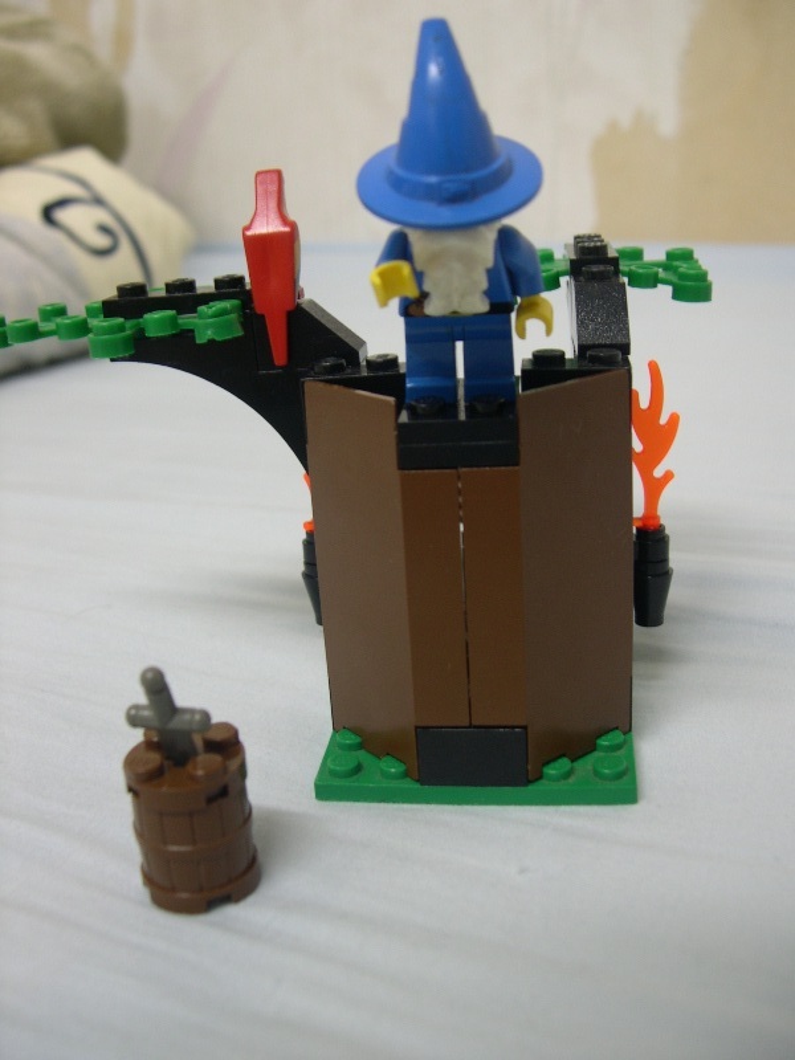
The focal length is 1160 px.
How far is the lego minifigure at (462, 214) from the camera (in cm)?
15.2
